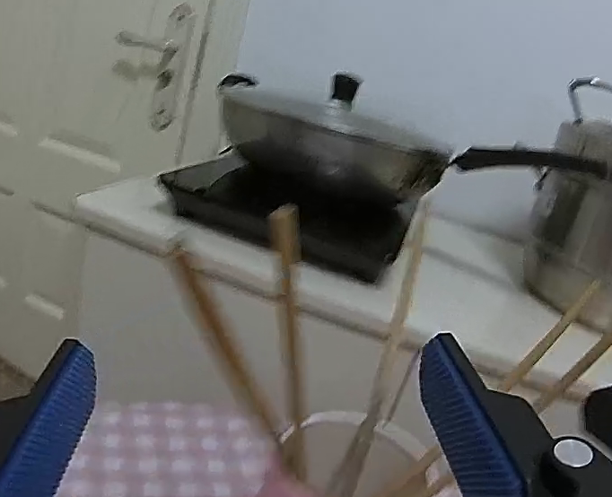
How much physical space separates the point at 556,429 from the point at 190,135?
2.721ft

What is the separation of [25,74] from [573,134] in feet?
3.731

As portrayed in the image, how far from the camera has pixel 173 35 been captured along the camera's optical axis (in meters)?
1.003

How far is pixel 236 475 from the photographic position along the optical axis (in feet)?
1.187

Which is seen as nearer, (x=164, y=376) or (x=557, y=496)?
(x=557, y=496)

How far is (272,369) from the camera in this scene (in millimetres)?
558

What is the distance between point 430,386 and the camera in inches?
4.53

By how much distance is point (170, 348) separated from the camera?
23.10 inches

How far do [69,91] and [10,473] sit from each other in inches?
47.17

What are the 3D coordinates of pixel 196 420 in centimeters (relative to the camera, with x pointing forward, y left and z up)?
(40.6, 8.2, -13.2)

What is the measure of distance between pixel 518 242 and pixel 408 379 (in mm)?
516

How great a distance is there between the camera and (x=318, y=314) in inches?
20.96

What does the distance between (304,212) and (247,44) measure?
1.614 ft

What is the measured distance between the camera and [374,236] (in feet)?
2.036

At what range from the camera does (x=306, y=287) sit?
540 millimetres

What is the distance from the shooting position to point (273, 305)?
0.542 metres

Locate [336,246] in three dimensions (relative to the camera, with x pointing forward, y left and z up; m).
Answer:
(0.567, -0.031, 0.002)

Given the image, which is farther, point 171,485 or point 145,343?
point 145,343

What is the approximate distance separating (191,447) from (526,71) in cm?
80.3

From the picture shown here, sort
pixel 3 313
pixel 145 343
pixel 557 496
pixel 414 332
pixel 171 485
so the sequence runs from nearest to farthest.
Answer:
pixel 557 496 < pixel 171 485 < pixel 414 332 < pixel 145 343 < pixel 3 313

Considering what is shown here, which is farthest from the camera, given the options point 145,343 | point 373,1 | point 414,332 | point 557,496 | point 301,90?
point 301,90

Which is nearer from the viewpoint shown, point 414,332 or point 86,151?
point 414,332

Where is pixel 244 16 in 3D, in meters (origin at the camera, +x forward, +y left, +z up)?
(0.967, 0.110, 0.430)
